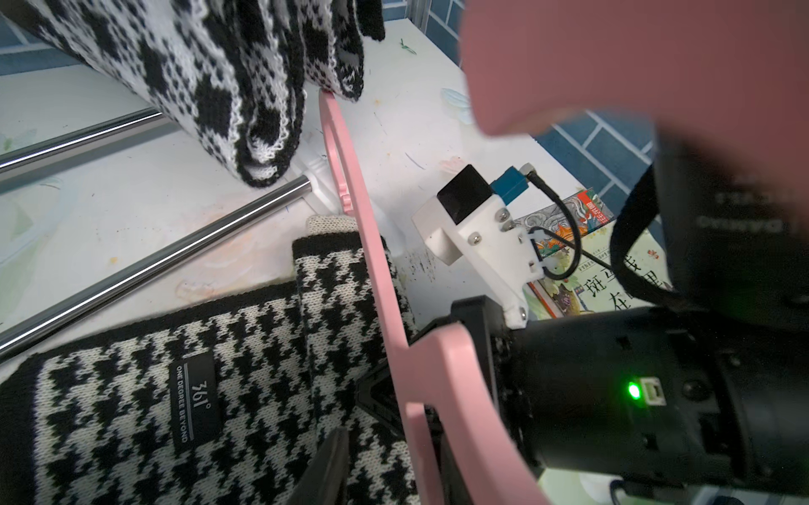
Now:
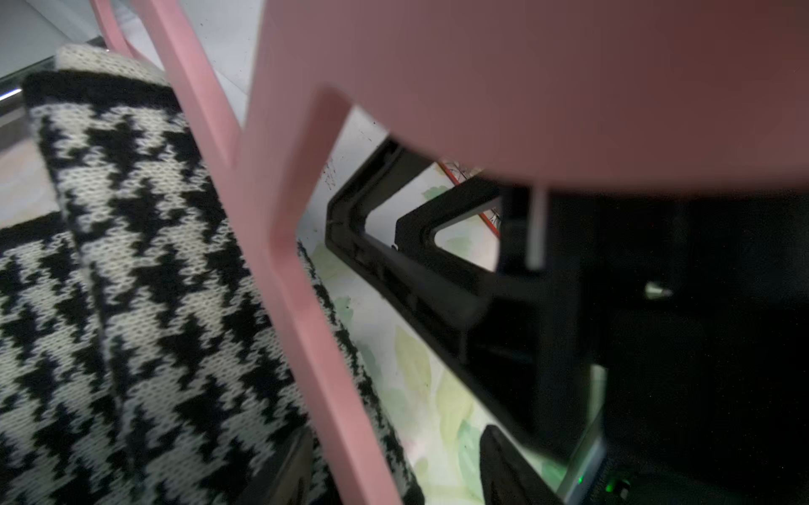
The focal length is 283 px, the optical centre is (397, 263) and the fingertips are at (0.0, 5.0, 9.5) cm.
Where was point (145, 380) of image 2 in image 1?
[327, 415]
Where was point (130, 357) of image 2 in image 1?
[322, 400]
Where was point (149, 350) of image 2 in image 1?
[330, 398]
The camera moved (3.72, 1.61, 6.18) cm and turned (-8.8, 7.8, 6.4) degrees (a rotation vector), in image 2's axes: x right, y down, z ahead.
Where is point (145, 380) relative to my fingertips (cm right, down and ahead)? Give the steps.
Match in image 1: (327, 415)
Lens distortion: small
Without the rotation = (327, 415) rotated by (8.8, -7.8, -6.4) degrees = (306, 376)
Parallax in x = 306 - 145 = 161 px
Pixels from centre = 306 - 397 = -91 px
Depth = (focal length · move right - pixels from centre · move ahead) / parallax = (283 · 3.72 - (-91) · 6.18) / 161 = (1052.76 - (-562.38)) / 161 = 1615.14 / 161 = 10.0 cm
Right of the camera ≈ -8.9 cm
Down from the camera ≈ 3.9 cm
Offset = (right, down, depth) - fingertips = (-8.9, 3.9, 10.0) - (0.0, 5.0, 9.5) = (-8.9, -1.1, 0.5) cm
Would closing now pinch that exact spot? no
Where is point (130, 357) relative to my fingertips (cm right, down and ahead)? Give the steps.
Match in image 1: (322, 400)
Lens distortion: small
Without the rotation = (322, 400) rotated by (8.8, -7.8, -6.4) degrees = (299, 363)
Parallax in x = 299 - 130 = 169 px
Pixels from centre = 299 - 397 = -98 px
Depth = (focal length · move right - pixels from centre · move ahead) / parallax = (283 · 3.72 - (-98) · 6.18) / 169 = (1052.76 - (-605.64)) / 169 = 1658.4 / 169 = 9.8 cm
Right of the camera ≈ -9.3 cm
Down from the camera ≈ 3.0 cm
Offset = (right, down, depth) - fingertips = (-9.3, 3.0, 9.8) - (0.0, 5.0, 9.5) = (-9.3, -2.0, 0.3) cm
Would closing now pinch that exact spot? no
